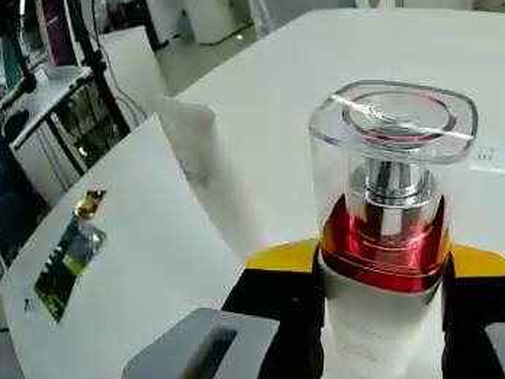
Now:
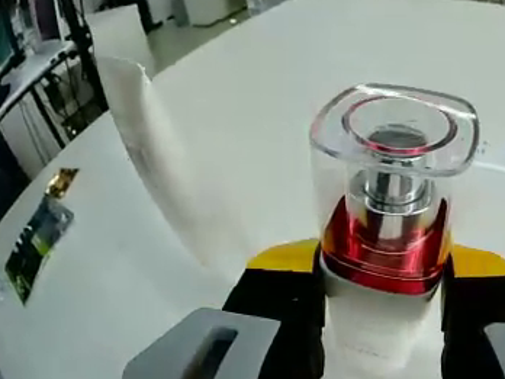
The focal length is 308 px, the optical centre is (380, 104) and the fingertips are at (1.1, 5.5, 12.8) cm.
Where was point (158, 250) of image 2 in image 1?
[195, 264]
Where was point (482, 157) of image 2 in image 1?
[488, 163]
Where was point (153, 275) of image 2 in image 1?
[190, 287]
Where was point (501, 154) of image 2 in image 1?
out of view
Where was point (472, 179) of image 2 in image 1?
[474, 179]
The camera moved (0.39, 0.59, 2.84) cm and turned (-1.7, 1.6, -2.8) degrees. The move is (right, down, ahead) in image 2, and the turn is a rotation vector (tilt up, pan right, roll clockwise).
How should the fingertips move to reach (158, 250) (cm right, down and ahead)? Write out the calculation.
In image 1: (195, 264)
Lens distortion: too large to triangulate
Estimated depth ≈ 20.1 cm
Right of the camera ≈ -20.0 cm
Down from the camera ≈ 13.2 cm
Offset = (right, down, depth) - fingertips = (-20.0, 13.2, 20.1) - (1.1, 5.5, 12.8) = (-21.1, 7.7, 7.3) cm
Between the fingers? no
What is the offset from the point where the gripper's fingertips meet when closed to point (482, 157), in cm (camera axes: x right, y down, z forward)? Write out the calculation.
In image 1: (488, 163)
Lens distortion: small
With the camera's turn undone = (488, 163) rotated by (1.7, -1.6, 2.8) degrees = (475, 158)
Disparity in x = 475 - 482 = -7 px, too small to triangulate
Estimated depth ≈ 29.5 cm
Right of the camera ≈ 10.3 cm
Down from the camera ≈ 5.4 cm
Offset = (right, down, depth) - fingertips = (10.3, 5.4, 29.5) - (1.1, 5.5, 12.8) = (9.2, -0.1, 16.7) cm
Between the fingers? no
